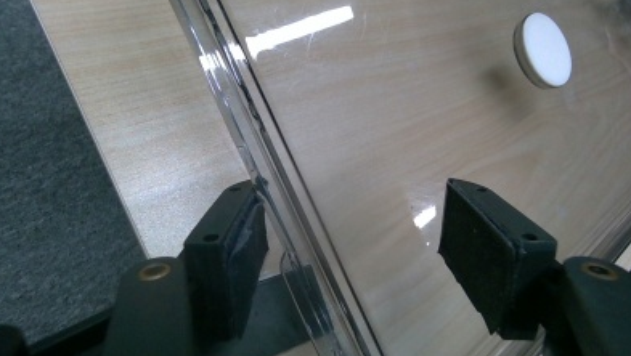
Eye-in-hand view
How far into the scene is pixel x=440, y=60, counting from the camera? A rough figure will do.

I'd say 16 cm.

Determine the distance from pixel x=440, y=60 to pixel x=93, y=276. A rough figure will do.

Estimated: 71 cm.

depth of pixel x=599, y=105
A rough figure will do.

Close to 20 cm.

